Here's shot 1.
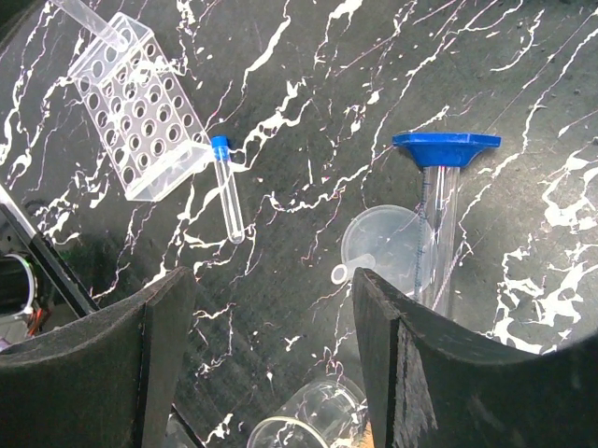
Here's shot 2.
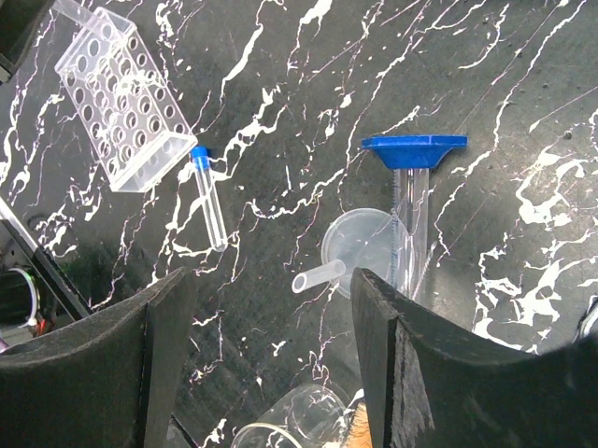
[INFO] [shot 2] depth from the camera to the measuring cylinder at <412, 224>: 245 millimeters
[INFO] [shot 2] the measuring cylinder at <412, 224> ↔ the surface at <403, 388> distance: 172 millimeters
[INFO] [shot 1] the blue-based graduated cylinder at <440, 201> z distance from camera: 235 millimeters
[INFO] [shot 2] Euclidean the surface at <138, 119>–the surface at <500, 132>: 289 millimeters
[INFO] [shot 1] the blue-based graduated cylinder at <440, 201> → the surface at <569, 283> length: 86 millimeters
